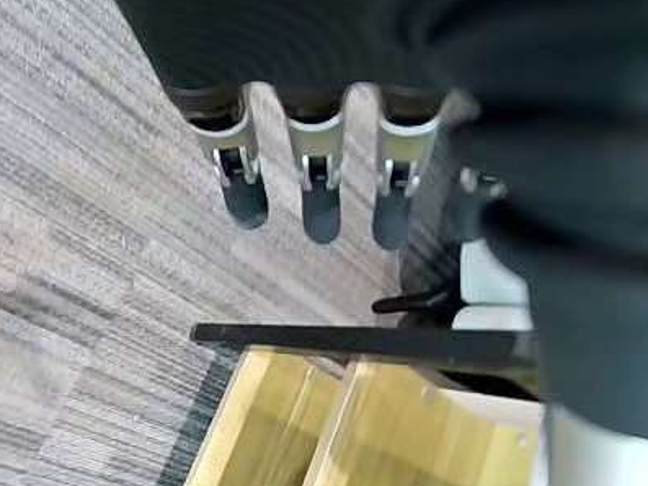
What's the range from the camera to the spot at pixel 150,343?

0.585 meters

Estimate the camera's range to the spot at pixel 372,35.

0.072 meters

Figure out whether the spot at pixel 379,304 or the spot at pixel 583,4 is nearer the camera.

The spot at pixel 583,4

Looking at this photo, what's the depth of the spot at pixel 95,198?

0.581 meters

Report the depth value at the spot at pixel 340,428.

0.386 meters

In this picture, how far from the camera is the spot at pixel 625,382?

0.058 meters

